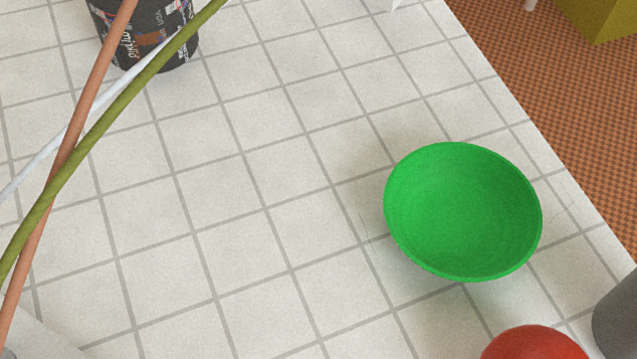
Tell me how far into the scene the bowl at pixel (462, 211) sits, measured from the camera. 46.7cm
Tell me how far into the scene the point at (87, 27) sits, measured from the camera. 56.8cm
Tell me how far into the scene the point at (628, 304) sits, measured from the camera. 36.8cm
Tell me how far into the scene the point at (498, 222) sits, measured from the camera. 46.0cm
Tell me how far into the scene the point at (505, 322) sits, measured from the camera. 42.4cm
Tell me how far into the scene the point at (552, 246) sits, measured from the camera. 45.7cm
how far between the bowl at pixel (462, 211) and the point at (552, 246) 7.4cm
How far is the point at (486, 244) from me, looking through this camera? 45.2cm
